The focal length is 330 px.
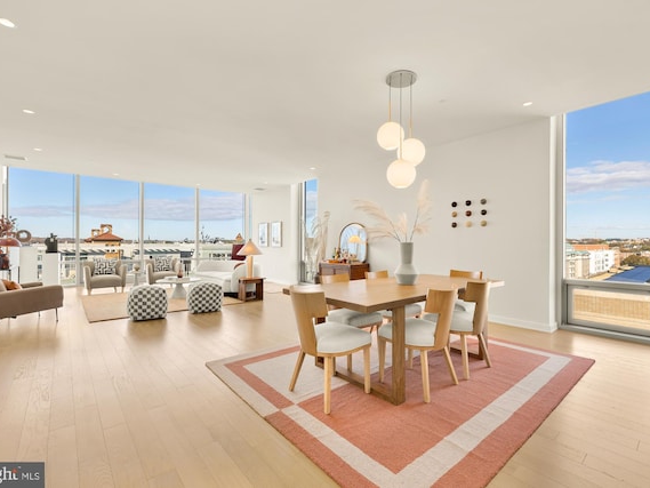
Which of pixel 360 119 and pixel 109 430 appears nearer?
pixel 109 430

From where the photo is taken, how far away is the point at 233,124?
177 inches

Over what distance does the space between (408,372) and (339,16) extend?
9.62 feet

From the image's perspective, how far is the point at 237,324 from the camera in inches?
185

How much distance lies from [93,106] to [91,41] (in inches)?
60.8

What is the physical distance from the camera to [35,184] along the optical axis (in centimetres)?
819

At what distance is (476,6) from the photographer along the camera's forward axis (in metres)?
2.19

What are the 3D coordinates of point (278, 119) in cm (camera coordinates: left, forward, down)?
(61, 432, -164)

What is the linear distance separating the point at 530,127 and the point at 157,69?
176 inches

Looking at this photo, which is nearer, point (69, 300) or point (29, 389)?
point (29, 389)

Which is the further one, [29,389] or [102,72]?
[102,72]

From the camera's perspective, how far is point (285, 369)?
3.00 metres

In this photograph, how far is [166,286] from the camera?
333 inches

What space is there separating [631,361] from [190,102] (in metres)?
5.40

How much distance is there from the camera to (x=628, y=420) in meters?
2.13

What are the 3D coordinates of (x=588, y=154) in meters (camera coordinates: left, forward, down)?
(-3.42, 4.17, -1.15)

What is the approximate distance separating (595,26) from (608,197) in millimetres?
2522

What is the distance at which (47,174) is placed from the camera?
326 inches

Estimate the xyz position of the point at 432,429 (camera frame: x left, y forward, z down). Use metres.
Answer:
(-0.68, 2.05, 1.17)

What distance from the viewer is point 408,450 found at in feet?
6.04

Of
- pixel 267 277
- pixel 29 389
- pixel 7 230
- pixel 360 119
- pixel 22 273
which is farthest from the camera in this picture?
pixel 267 277

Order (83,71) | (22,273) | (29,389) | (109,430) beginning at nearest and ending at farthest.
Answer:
(109,430)
(29,389)
(83,71)
(22,273)

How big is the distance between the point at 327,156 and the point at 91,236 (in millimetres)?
6879
